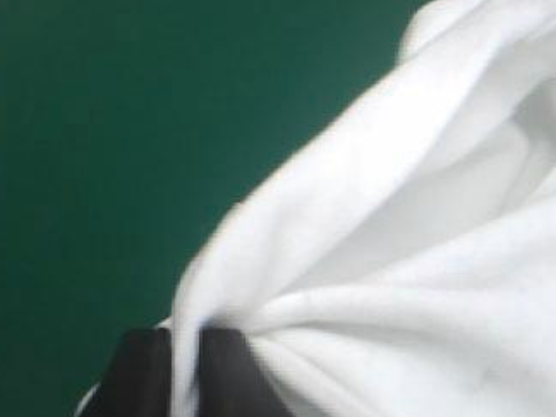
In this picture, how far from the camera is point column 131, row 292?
437 millimetres.
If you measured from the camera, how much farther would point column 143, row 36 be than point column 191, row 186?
84 millimetres.
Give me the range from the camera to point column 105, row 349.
425 millimetres.
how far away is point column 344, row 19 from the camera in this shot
486 millimetres.
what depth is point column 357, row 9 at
486 millimetres.
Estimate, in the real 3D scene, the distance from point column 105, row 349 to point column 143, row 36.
220 millimetres.
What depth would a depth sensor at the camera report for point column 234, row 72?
496 millimetres.
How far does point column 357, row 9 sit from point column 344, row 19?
10 millimetres.
